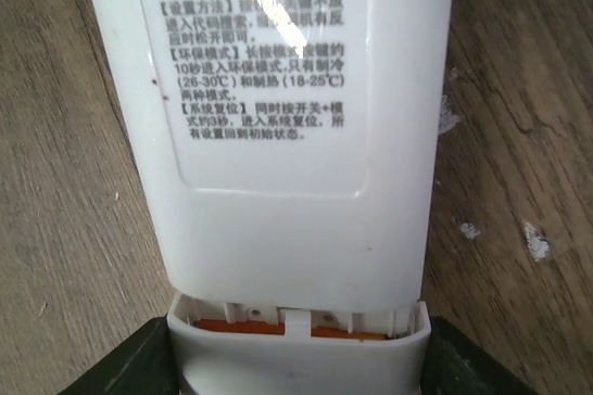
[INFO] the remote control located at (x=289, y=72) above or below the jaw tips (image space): above
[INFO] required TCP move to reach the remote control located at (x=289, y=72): 0.4 cm left, 6.1 cm up, 1.0 cm back
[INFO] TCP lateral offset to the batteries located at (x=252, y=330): 1.3 cm left
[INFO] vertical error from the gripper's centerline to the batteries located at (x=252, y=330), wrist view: 0.9 cm up
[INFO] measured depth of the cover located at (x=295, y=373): 8.4 cm
